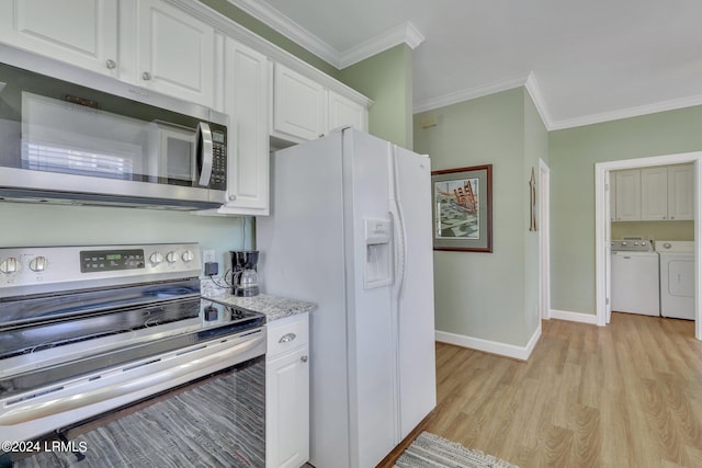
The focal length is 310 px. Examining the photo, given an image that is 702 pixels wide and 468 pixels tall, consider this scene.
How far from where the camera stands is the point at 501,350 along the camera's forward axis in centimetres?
318

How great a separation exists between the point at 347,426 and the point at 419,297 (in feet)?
2.79

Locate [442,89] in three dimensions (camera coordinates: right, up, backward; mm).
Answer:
(958, 1514, -3279)

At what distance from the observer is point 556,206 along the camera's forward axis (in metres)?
4.43

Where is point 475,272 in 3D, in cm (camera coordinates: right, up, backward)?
(133, -41, -335)

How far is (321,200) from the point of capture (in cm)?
164

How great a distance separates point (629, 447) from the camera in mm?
1849

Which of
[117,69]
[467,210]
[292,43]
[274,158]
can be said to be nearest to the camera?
[117,69]

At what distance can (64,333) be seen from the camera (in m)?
1.16

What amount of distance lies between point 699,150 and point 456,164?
9.25 feet

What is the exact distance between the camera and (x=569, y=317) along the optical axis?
4.35 m

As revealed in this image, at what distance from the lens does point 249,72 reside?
173 centimetres

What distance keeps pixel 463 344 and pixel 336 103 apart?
9.14 ft

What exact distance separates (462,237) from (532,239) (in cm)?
74

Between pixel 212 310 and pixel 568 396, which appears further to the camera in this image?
pixel 568 396

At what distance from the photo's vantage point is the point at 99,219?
148 cm

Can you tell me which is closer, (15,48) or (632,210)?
(15,48)

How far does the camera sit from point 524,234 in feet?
10.1

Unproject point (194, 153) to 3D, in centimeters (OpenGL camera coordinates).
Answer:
(-72, 37, -144)

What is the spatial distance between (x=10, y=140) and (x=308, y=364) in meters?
1.48

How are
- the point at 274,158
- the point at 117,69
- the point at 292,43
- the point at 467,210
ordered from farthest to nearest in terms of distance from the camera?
the point at 467,210 → the point at 292,43 → the point at 274,158 → the point at 117,69

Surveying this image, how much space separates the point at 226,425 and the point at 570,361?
322 cm

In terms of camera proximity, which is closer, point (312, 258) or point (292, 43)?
point (312, 258)
